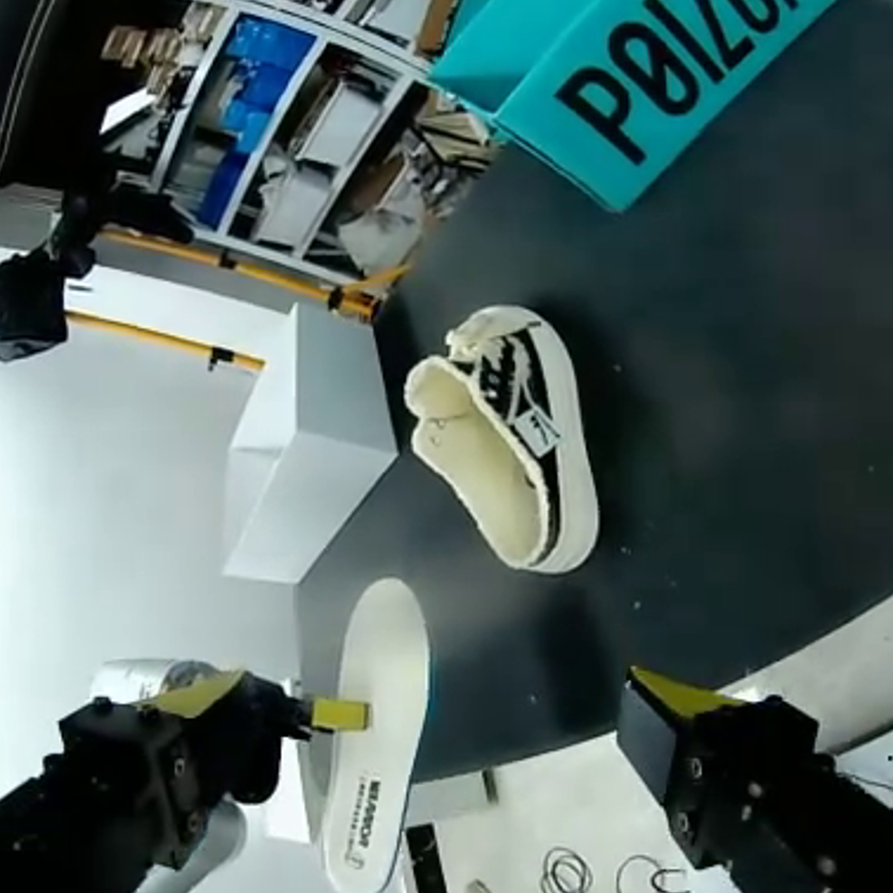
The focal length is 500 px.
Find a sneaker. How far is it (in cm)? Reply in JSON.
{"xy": [494, 405], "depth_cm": 34.5}
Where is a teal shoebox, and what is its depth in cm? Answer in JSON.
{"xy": [572, 95], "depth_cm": 27.5}
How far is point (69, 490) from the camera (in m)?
1.376
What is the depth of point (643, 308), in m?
0.353
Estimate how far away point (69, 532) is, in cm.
132.5
